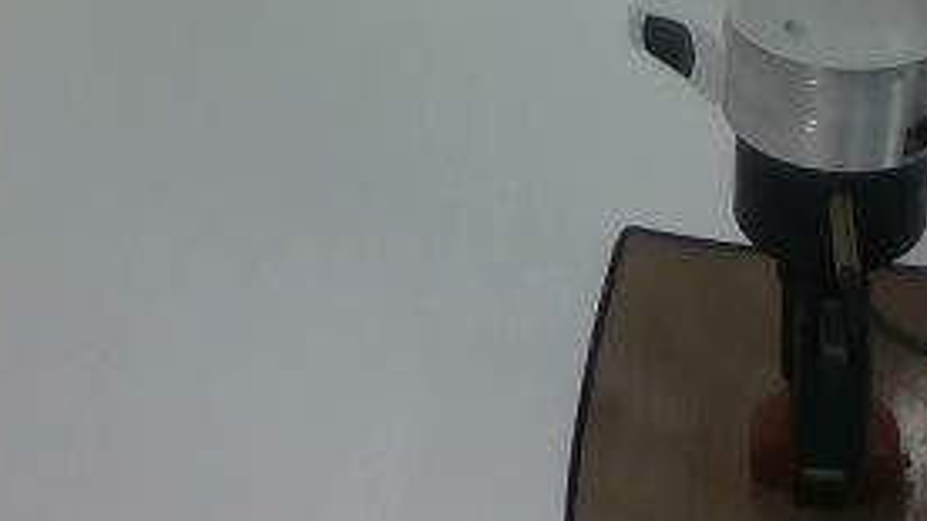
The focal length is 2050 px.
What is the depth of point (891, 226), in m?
0.776
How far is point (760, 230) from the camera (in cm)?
79.6
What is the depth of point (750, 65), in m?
0.751
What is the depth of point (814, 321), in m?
0.795
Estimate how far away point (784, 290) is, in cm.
82.0
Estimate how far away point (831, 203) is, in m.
0.772
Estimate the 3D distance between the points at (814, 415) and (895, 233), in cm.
7.6
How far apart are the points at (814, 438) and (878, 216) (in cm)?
9.9
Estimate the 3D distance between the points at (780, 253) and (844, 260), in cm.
2.4
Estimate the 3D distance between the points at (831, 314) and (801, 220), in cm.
4.6
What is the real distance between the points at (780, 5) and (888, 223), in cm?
10.7
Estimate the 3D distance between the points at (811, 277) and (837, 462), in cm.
7.5
